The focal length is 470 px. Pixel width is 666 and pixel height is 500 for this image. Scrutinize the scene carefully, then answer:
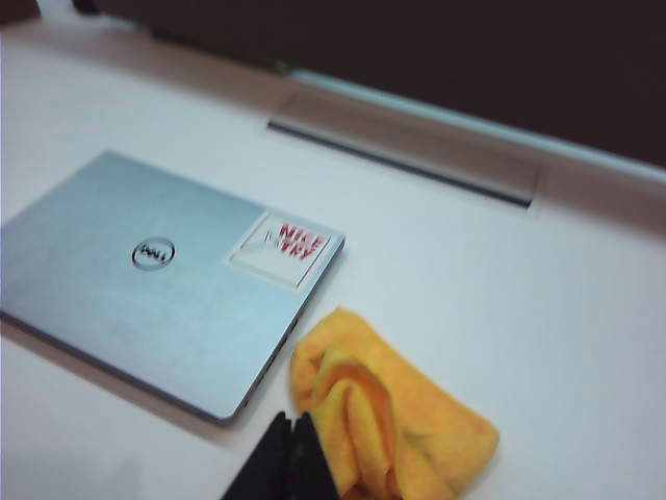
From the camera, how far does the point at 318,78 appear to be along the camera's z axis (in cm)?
76.5

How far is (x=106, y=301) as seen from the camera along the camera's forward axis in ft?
1.417

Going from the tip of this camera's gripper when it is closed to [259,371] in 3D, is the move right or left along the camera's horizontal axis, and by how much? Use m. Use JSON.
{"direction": "left", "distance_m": 0.057}

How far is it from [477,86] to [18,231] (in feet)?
1.856

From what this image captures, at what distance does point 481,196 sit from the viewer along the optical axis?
58.7cm

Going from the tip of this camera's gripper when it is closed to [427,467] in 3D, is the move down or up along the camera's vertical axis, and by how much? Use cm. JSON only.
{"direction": "down", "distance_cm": 11.2}

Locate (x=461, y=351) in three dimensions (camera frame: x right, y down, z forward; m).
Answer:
(0.113, 0.095, 0.437)

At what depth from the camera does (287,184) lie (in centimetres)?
58.5

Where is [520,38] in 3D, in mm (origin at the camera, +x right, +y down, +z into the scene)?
(215, -248, 562)

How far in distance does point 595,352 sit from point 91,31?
92.4 cm

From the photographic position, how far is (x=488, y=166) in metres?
0.629

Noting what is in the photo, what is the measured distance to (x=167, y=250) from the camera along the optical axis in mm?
477

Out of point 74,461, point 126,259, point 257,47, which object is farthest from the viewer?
point 257,47

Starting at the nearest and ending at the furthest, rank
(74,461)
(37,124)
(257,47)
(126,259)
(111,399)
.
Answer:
1. (74,461)
2. (111,399)
3. (126,259)
4. (37,124)
5. (257,47)

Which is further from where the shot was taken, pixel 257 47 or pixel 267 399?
pixel 257 47

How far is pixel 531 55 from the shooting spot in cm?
57.2

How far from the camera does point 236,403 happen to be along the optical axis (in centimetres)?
37.2

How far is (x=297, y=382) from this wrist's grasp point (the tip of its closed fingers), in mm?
308

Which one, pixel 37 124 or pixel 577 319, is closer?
pixel 577 319

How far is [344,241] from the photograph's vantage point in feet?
1.653

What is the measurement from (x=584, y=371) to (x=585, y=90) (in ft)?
1.125

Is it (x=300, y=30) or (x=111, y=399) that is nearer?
(x=111, y=399)

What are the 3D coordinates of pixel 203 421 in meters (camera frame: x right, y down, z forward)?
(-0.109, 0.139, 0.382)

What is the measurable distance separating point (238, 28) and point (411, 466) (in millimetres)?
666

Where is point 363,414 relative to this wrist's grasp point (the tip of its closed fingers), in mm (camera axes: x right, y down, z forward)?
(26, 79, 236)

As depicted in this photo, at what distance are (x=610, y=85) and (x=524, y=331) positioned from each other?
0.321 meters

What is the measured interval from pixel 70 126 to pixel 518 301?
2.012 ft
